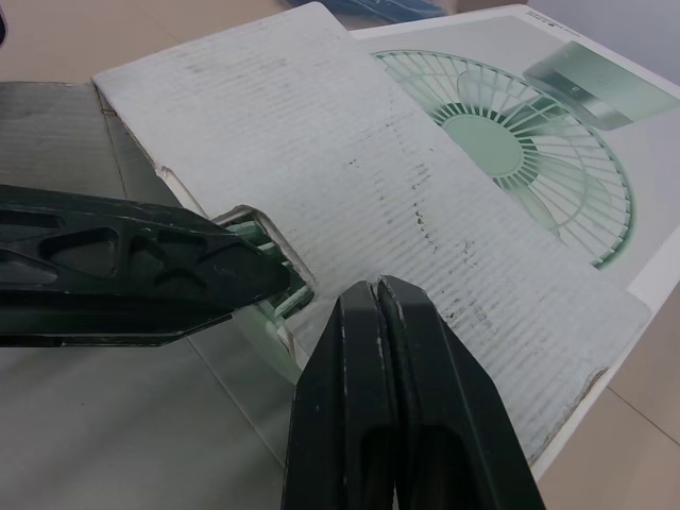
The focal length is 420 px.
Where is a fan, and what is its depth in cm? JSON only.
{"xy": [554, 165], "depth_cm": 15.2}
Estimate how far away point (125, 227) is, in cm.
8.3
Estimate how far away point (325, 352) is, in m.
0.07
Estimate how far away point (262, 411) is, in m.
0.16
